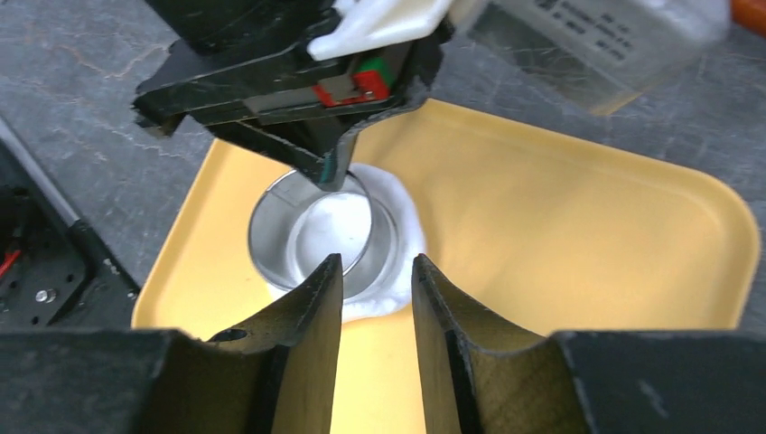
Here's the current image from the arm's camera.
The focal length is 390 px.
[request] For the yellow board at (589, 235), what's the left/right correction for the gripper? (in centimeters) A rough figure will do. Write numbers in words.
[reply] eleven centimetres to the right
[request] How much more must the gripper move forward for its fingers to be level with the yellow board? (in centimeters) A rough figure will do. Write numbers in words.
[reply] four centimetres
